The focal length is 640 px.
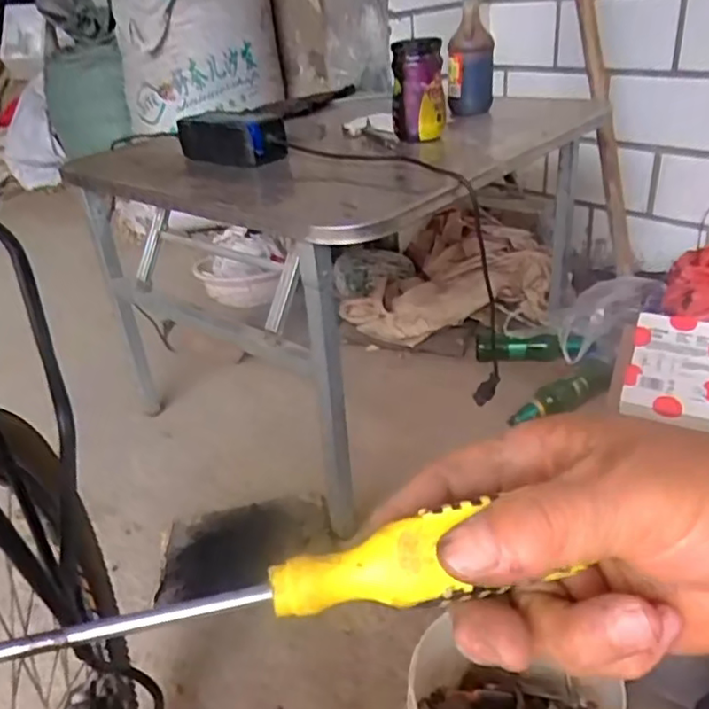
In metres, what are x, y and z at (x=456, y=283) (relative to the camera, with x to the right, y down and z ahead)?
(0.246, -0.172, 1.534)

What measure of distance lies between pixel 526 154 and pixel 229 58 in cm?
118.1

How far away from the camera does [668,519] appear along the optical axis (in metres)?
0.173

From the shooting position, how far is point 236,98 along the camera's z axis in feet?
6.216

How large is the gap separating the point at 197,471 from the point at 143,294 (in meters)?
0.354

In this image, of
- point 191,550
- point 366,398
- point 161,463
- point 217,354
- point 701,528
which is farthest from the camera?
point 217,354

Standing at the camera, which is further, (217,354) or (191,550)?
(217,354)

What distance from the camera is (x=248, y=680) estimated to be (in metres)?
0.861

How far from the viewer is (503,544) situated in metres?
0.176

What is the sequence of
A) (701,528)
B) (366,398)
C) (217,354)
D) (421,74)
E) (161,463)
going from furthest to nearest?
(217,354)
(366,398)
(161,463)
(421,74)
(701,528)

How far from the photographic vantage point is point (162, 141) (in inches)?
41.50

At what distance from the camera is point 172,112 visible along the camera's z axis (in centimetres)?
183.6

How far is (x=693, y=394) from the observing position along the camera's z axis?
1.152 m

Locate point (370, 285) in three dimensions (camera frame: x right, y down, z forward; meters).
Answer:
(0.043, -0.182, 1.693)

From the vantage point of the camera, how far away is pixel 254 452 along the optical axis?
1.247 m

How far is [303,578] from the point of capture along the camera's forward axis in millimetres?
189

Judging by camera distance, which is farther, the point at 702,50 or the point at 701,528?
the point at 702,50

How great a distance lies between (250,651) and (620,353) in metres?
0.915

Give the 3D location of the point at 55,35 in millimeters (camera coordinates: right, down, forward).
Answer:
(-1093, -1168, 2333)

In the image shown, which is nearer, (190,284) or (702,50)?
(702,50)

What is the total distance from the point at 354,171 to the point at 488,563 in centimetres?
79.9

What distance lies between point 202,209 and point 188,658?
0.625 meters

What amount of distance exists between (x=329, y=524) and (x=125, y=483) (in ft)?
1.345
